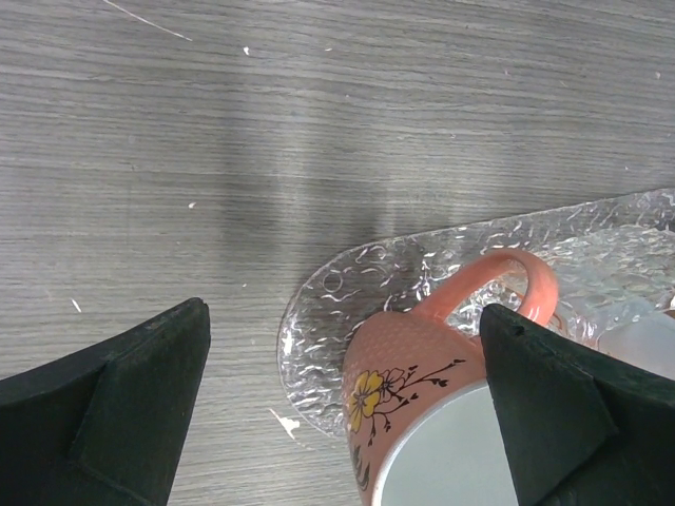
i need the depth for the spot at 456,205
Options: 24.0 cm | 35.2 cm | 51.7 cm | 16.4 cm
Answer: 24.0 cm
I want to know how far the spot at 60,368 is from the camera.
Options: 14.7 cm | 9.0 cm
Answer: 9.0 cm
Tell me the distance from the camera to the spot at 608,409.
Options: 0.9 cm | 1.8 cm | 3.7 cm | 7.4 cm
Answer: 7.4 cm
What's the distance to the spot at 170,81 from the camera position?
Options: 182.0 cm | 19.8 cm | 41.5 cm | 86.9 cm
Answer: 19.8 cm
